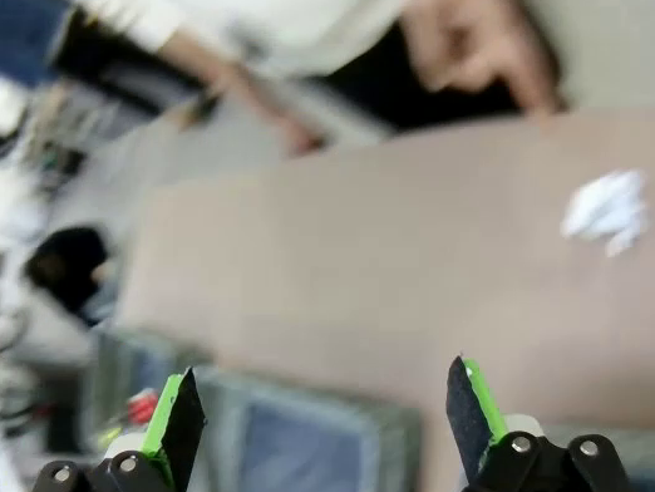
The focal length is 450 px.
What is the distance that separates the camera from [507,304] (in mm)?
380

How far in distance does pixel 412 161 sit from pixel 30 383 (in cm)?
206.5

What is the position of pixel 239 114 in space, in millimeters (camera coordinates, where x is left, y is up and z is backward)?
(487, 736, -2487)

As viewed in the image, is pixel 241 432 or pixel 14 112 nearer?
pixel 241 432

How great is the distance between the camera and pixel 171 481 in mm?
107

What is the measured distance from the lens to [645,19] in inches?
42.07

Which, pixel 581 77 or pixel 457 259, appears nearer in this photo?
pixel 457 259

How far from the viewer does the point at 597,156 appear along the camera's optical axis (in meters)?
0.35

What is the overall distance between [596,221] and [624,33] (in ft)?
4.13

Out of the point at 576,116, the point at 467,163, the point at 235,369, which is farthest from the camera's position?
the point at 235,369

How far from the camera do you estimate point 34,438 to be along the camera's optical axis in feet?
4.86

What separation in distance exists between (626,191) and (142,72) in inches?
105.49

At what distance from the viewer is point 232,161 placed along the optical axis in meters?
2.38

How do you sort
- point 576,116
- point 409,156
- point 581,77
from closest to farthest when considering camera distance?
point 576,116
point 409,156
point 581,77

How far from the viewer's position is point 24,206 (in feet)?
16.27

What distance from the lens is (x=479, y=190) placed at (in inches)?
16.67

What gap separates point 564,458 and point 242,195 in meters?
0.63

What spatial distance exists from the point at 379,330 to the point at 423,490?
0.17 m

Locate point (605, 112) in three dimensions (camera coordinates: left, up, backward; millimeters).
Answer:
(-247, 118, -346)

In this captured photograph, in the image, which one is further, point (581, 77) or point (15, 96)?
point (15, 96)

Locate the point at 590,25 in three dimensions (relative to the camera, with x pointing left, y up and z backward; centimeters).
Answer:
(-86.1, 71.1, -120.6)

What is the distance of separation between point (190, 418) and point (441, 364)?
32.0 centimetres

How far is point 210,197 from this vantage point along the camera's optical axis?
74.6 centimetres
